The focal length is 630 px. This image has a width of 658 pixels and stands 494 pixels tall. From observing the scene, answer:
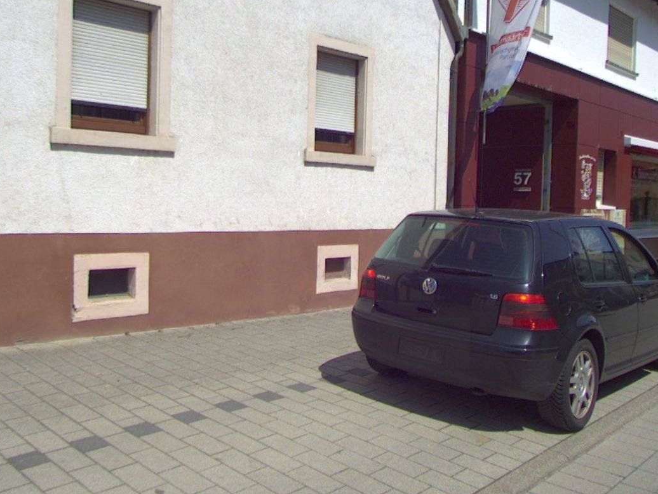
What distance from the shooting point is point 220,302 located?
22.9ft

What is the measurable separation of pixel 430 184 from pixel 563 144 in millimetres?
4956

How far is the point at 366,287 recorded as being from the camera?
16.3 ft

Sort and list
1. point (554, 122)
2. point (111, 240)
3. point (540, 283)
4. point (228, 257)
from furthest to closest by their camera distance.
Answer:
1. point (554, 122)
2. point (228, 257)
3. point (111, 240)
4. point (540, 283)

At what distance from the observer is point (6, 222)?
533 centimetres

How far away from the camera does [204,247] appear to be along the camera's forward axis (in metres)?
6.82

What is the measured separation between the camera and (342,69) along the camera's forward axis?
833cm

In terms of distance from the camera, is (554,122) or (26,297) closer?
(26,297)

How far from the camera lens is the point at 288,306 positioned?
25.3 ft

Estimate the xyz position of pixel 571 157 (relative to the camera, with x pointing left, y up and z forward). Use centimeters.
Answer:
(-487, 175, 1305)

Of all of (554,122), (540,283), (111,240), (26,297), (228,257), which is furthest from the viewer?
(554,122)

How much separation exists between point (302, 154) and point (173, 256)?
2143 mm

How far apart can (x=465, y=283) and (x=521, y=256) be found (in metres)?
0.43

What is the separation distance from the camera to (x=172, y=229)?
6.54 metres

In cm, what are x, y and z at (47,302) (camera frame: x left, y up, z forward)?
(259, -49, 564)

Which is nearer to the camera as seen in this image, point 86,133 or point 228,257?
point 86,133

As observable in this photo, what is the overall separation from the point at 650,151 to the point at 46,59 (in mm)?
14458

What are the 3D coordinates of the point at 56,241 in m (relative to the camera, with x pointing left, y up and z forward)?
(2.51, 0.04, 5.65)

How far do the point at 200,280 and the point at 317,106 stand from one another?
9.03ft

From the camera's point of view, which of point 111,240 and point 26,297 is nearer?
point 26,297

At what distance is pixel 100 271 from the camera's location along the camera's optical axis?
6155 millimetres

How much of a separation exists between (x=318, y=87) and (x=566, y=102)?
296 inches

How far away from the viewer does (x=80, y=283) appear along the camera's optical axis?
230 inches
